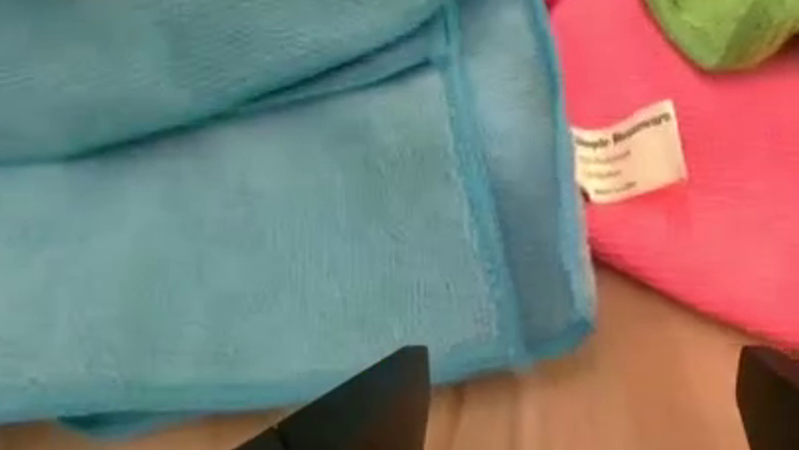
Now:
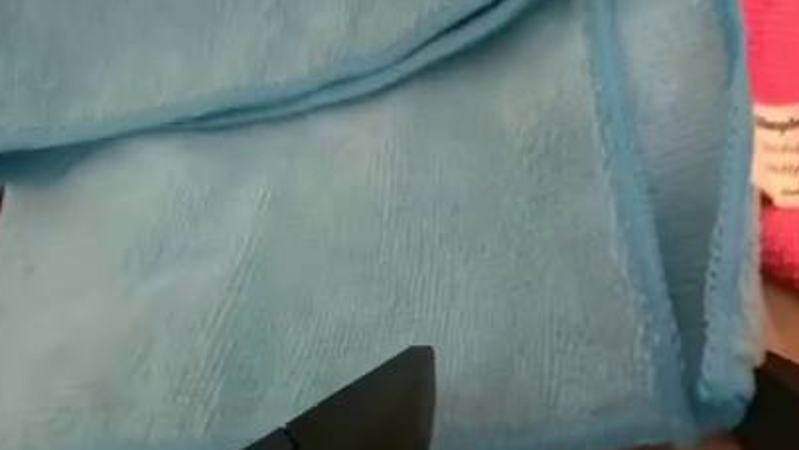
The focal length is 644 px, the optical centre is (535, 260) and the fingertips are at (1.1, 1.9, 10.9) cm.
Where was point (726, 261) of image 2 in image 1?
[563, 236]
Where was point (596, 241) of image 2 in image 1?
[453, 225]
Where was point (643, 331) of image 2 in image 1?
[488, 289]
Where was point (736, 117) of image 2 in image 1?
[561, 136]
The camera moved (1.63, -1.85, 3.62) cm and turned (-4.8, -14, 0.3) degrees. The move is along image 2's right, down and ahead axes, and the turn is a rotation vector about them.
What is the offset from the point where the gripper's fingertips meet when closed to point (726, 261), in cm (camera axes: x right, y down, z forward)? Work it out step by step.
In image 1: (563, 236)
Lens distortion: small
With the camera's turn undone = (563, 236) rotated by (4.8, 14, -0.3) degrees = (726, 179)
Parallax in y = 179 - 261 = -82 px
Pixels from centre = 179 - 260 = -81 px
Depth = (focal length · move down - pixels from centre · move ahead) / parallax = (644 · (-1.85) - (-81) · 3.62) / (-82) = (-1191.4 - (-293.22)) / (-82) = -898.18 / (-82) = 11.0 cm
Right of the camera = (x - centre x) · depth / focal length = (726 - 535) · 11.0 / 644 = 3.3 cm
Down from the camera = (y - centre y) · depth / focal length = (261 - 260) · 11.0 / 644 = 0.0 cm
From the fingertips = (right, down, depth) - fingertips = (3.3, 0.0, 11.0) - (1.1, 1.9, 10.9) = (2.2, -1.9, 0.1) cm
Would the fingertips close on that exact spot? maybe
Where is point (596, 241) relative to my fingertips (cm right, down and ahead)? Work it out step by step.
In image 1: (453, 225)
Lens distortion: small
With the camera's turn undone = (453, 225) rotated by (4.8, 14, -0.3) degrees = (611, 170)
Parallax in y = 170 - 241 = -71 px
Pixels from centre = 170 - 260 = -90 px
Depth = (focal length · move down - pixels from centre · move ahead) / parallax = (644 · (-1.85) - (-90) · 3.62) / (-71) = (-1191.4 - (-325.8)) / (-71) = -865.6 / (-71) = 12.2 cm
Right of the camera = (x - centre x) · depth / focal length = (596 - 535) · 12.2 / 644 = 1.2 cm
Down from the camera = (y - centre y) · depth / focal length = (241 - 260) · 12.2 / 644 = -0.4 cm
From the fingertips = (right, down, depth) - fingertips = (1.2, -0.4, 12.2) - (1.1, 1.9, 10.9) = (0.1, -2.3, 1.3) cm
Would the fingertips close on that exact spot? no
